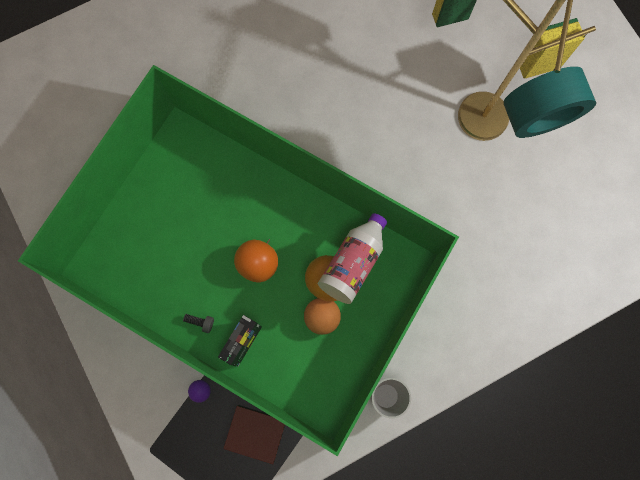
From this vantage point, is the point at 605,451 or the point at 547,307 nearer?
the point at 547,307

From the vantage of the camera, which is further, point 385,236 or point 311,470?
point 385,236

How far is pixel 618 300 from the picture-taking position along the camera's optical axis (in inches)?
47.54

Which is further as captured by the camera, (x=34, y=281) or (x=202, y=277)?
(x=34, y=281)

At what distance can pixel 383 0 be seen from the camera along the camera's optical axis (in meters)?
1.327

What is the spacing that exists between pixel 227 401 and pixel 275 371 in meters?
0.102

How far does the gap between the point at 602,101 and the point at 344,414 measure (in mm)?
800

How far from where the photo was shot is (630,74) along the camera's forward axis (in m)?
1.299

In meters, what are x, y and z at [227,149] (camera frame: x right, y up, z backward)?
(-0.181, 0.177, -1.257)

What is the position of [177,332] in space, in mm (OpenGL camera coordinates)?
(-263, -171, -1186)

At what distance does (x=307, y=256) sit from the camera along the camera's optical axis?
1.216 m

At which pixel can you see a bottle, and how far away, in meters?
(354, 260), 1.043 meters

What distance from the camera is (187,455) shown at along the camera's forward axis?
3.759ft

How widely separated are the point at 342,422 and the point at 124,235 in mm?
537

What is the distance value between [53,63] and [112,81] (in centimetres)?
12.7

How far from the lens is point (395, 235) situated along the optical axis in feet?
4.021

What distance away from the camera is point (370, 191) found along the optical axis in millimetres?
1079

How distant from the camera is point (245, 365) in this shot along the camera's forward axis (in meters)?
1.175
